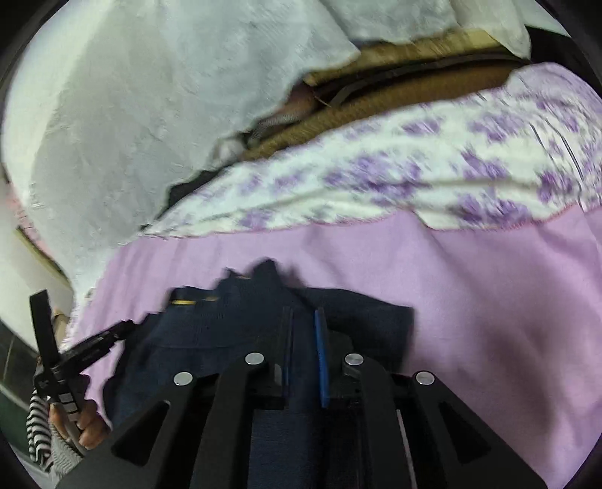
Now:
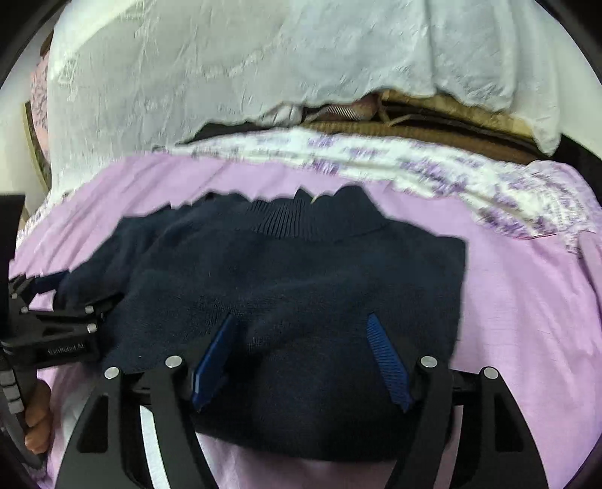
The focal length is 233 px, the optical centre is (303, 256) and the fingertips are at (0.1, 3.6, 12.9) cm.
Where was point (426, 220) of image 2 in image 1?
[362, 265]
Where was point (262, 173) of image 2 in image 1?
[205, 248]
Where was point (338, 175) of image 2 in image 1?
[265, 230]
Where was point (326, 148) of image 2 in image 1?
[255, 191]
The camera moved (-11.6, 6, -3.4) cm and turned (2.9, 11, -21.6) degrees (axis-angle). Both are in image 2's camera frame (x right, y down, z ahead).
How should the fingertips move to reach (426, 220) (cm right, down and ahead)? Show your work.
Match in image 1: (362, 265)
Lens distortion: too large to triangulate
Estimated depth ≈ 20.2 cm
Right of the camera ≈ 12.0 cm
Down from the camera ≈ -3.5 cm
Offset = (right, down, depth) - fingertips = (12.0, -3.5, 20.2) - (0.1, 3.6, 12.9) = (11.9, -7.1, 7.3) cm
Would closing now pinch that exact spot? no
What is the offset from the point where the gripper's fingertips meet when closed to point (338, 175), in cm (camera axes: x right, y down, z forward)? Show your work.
Match in image 1: (265, 230)
Lens distortion: small
Corrected for the turn = (265, 230) rotated by (-2.9, -11, 21.6) degrees = (229, 219)
Disparity in x = 229 - 338 = -109 px
Pixels from centre = 229 - 303 = -74 px
Depth = (focal length · move right - pixels from centre · move ahead) / disparity = (233 · (-11.6) - (-74) · (-3.4)) / (-109) = (-2702.8 - 251.6) / (-109) = -2954.4 / (-109) = 27.1 cm
Right of the camera ≈ 4.3 cm
Down from the camera ≈ -9.9 cm
Offset = (right, down, depth) - fingertips = (4.3, -9.9, 27.1) - (0.1, 3.6, 12.9) = (4.2, -13.5, 14.2) cm
Would closing now pinch that exact spot? no
